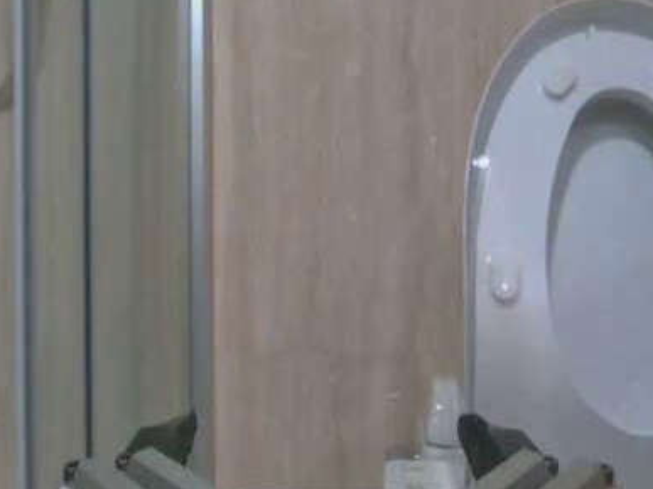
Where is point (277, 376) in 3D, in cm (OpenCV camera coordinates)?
(-9.3, 18.4, 100.2)

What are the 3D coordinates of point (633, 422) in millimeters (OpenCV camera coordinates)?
(347, 152, 622)

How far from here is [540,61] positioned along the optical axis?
713mm

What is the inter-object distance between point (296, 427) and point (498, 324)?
487mm

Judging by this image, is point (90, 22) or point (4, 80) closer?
point (90, 22)

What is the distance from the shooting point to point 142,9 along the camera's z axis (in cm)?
77.3

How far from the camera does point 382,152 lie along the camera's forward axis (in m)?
0.99

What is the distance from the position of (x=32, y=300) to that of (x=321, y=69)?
25.53 inches

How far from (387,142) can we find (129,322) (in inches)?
20.31

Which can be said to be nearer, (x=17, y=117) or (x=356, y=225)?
(x=17, y=117)

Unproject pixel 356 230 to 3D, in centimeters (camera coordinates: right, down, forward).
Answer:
(5.3, -1.9, 99.4)

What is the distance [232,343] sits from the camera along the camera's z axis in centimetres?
101.1

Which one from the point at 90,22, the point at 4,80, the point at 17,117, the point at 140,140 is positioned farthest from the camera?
the point at 4,80

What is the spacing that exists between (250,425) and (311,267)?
24.9 cm

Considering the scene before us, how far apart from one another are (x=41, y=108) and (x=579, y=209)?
0.62 meters

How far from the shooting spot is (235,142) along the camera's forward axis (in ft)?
3.34

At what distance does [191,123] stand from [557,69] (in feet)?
2.04

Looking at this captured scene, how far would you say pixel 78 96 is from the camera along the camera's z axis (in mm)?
574

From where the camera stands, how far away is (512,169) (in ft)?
2.22

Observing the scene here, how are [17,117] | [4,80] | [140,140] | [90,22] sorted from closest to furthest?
[17,117]
[90,22]
[140,140]
[4,80]

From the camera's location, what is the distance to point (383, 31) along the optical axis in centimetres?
99.7

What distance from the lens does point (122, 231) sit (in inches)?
27.38

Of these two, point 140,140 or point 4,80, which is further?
point 4,80
